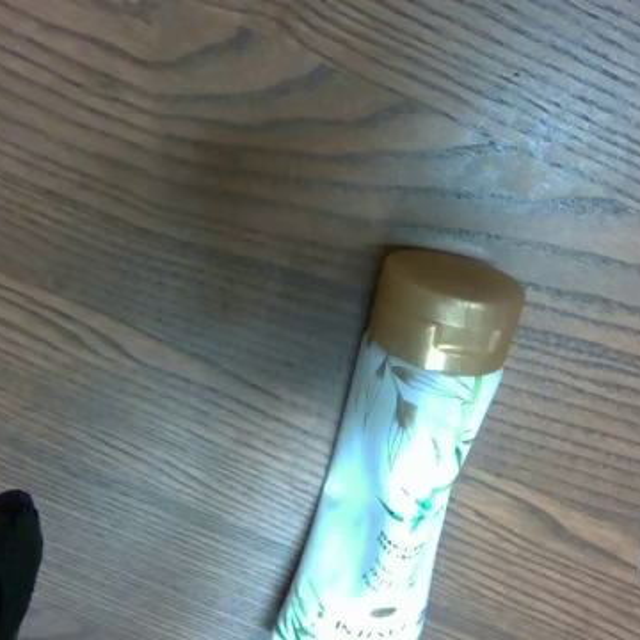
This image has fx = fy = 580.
Is the arm lined up on the leaf-printed tube seen at 448,301, give or take 2 centimetres? Return a boolean.

False

how far is the leaf-printed tube seen at 448,301 in front of gripper along the direction its pointing
Answer in a sentence.

The gripper's remaining advance to be level with the leaf-printed tube seen at 448,301 is 8.6 centimetres.

